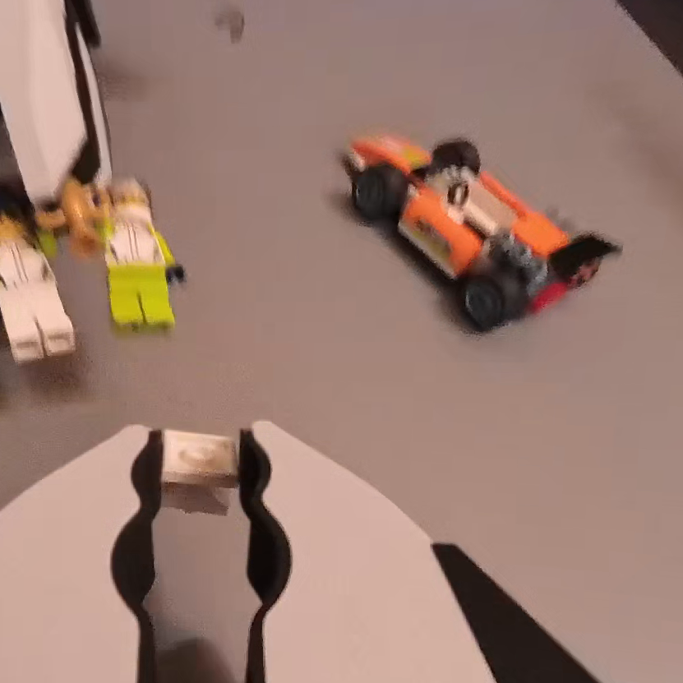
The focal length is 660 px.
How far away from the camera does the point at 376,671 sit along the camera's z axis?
72 millimetres

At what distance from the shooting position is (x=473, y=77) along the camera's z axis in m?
0.399

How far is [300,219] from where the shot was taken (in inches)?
10.96

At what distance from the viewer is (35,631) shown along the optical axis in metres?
0.069

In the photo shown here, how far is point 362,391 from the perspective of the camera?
0.226 meters

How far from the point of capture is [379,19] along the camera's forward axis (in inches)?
16.45

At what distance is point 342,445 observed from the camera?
208 mm

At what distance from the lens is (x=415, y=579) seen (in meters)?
0.088

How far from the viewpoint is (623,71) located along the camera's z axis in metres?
0.453
